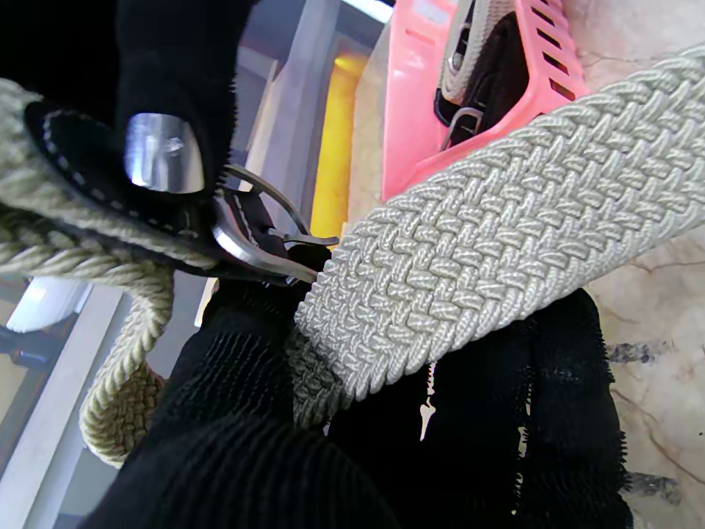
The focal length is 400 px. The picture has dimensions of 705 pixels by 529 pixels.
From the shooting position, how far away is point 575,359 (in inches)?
3.82

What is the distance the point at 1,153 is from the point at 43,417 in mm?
358

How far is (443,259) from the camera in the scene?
84 mm

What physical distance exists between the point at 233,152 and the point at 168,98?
1.799 feet

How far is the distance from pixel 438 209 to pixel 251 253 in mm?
46

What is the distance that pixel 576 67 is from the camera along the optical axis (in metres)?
0.245

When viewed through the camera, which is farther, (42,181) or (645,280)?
(645,280)

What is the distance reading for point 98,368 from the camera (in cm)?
36.4

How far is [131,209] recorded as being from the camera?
0.261 feet

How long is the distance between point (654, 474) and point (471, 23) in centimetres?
32.9

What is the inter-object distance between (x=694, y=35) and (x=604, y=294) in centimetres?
13.0

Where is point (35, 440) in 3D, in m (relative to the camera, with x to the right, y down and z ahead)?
(-0.253, 0.141, 0.317)

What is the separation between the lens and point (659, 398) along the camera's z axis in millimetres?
159

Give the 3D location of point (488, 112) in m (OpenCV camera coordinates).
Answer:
(0.093, -0.104, 0.276)

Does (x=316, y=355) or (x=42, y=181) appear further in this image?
(x=316, y=355)

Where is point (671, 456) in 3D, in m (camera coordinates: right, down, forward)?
(0.123, 0.074, 0.148)

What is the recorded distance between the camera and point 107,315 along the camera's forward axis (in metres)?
0.393

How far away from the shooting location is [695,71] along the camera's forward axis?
0.080m

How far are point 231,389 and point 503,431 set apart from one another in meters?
0.066

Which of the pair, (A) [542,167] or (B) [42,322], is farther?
(B) [42,322]

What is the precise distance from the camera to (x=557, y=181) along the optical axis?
0.081 m

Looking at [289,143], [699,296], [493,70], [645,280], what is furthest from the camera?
[289,143]

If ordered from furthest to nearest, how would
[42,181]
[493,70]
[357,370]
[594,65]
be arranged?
[493,70], [594,65], [357,370], [42,181]
